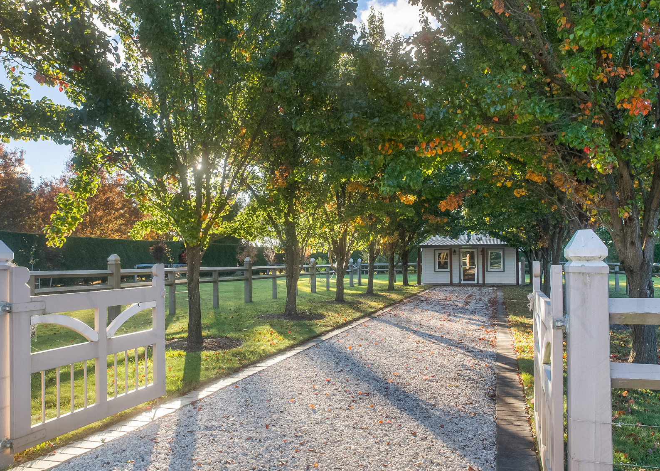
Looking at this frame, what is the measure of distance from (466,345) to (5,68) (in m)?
8.33

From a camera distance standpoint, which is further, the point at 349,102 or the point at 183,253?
the point at 183,253

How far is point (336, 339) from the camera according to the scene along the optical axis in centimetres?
856

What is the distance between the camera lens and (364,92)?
6.85 m

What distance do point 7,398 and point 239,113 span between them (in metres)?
5.58

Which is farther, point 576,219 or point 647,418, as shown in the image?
point 576,219

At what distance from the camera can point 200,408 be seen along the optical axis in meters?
4.66

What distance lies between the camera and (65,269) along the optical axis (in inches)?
738

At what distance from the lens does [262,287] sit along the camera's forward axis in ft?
81.5

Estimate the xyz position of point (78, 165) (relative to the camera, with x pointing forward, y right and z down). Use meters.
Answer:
(6.26, -3.48, -0.96)

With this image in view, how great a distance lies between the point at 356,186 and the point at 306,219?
1625mm

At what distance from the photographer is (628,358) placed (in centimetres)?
664

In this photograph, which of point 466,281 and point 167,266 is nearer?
point 167,266

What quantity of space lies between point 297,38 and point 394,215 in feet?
37.4

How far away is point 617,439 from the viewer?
12.8 feet

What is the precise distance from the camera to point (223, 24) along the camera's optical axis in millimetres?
6741

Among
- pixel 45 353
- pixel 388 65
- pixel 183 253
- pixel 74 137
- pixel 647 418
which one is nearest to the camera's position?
pixel 45 353

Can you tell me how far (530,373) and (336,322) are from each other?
4.95 meters

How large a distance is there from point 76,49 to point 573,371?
6375mm

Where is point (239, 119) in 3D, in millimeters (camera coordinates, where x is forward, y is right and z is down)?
(7667, -1522, -1952)

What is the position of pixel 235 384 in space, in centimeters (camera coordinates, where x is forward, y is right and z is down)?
(550, -115, 181)

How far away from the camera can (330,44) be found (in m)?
6.76

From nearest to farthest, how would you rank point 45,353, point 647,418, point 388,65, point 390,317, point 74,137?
point 45,353, point 647,418, point 74,137, point 388,65, point 390,317
